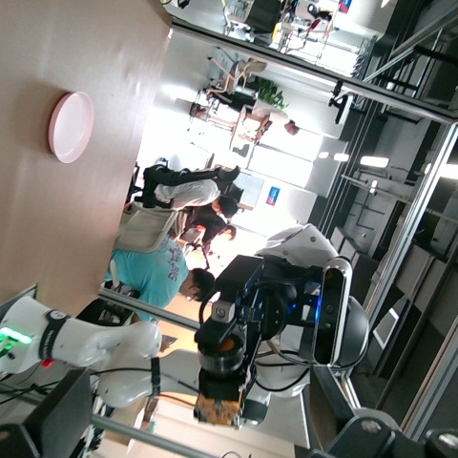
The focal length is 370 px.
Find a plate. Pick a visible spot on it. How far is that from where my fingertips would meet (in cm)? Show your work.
Where the fingertips would meet: pixel (203, 372), depth ≈ 16.4 cm
Plate: pixel (72, 123), depth ≈ 95.0 cm
Forward = object depth - fingertip depth = 95.0 - 16.4 = 78.6 cm
Right of the fingertips ≈ -38.8 cm
Down from the fingertips ≈ -34.5 cm
Total distance = √(forward² + right² + down²) = √(78.6² + (-38.8)² + (-34.5)²) = 94.2 cm
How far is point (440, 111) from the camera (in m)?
1.389
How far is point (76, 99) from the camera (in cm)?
93.2
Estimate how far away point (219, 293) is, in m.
0.451
